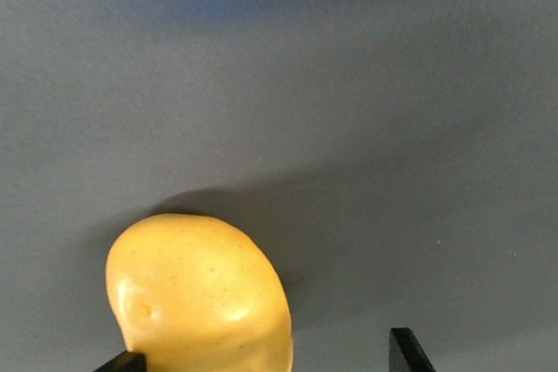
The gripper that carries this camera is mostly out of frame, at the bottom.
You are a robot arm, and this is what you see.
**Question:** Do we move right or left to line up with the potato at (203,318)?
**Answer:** Looks like left.

